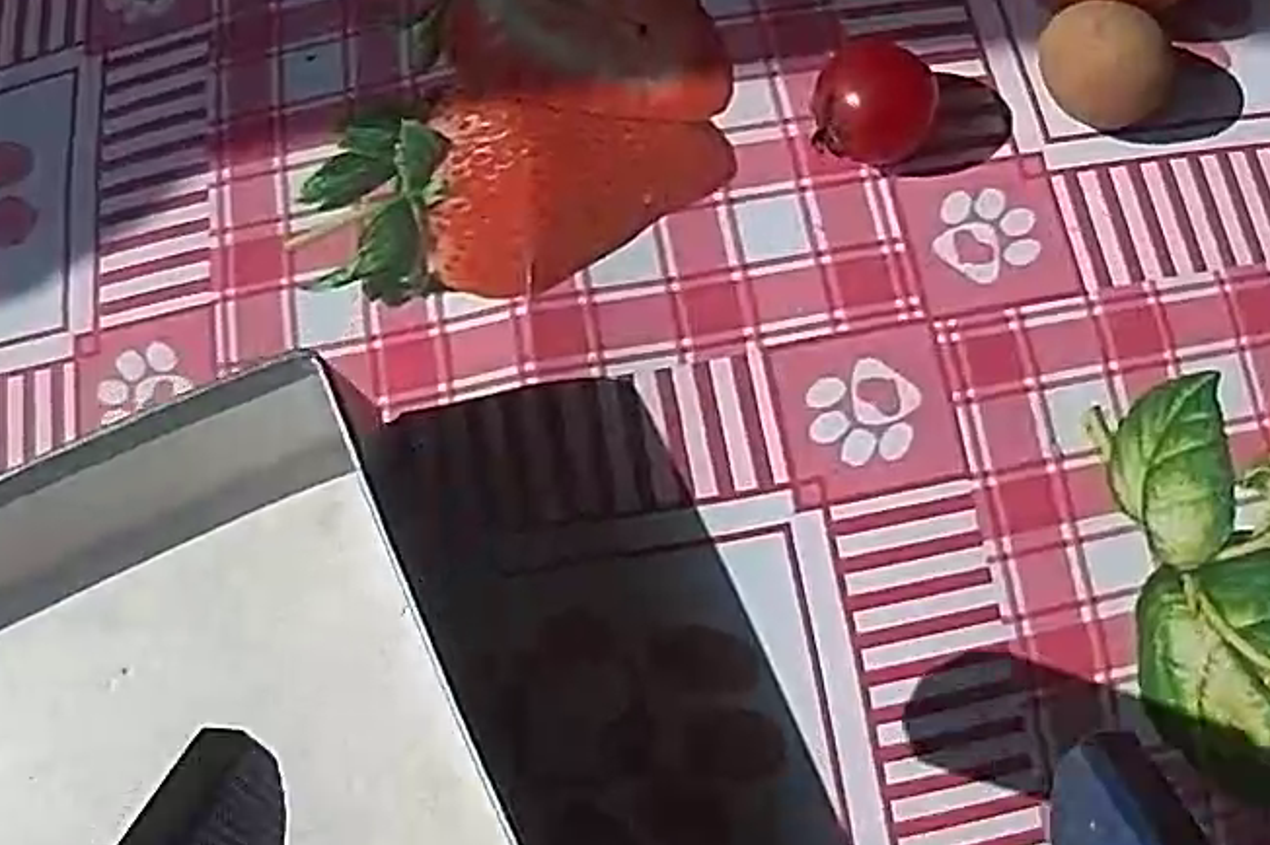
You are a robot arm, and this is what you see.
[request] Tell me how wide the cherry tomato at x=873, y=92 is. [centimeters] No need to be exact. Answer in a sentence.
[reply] From the image, the width of the cherry tomato at x=873, y=92 is estimated at 2 cm.
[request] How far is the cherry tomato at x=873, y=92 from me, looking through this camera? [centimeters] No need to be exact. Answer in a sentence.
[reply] The z-distance from the camera to the cherry tomato at x=873, y=92 is 20 cm.
